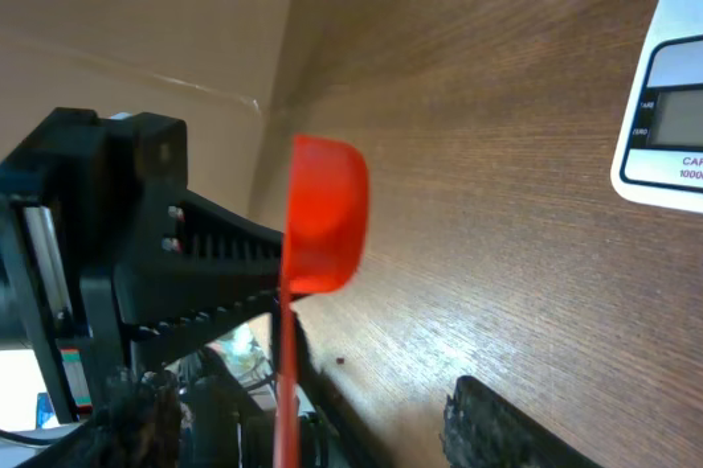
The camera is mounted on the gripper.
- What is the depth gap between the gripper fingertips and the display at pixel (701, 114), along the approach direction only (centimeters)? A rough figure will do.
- Around 9 cm forward.
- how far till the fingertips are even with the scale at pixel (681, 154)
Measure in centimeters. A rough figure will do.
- Estimated 9 cm.
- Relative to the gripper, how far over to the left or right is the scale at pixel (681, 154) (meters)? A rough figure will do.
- Best guess: 0.14 m right.
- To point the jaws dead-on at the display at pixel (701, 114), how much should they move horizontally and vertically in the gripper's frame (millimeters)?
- Move the gripper 140 mm right and 47 mm up.
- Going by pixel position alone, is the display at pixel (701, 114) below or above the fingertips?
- The display at pixel (701, 114) appears above the fingertips in the shot.
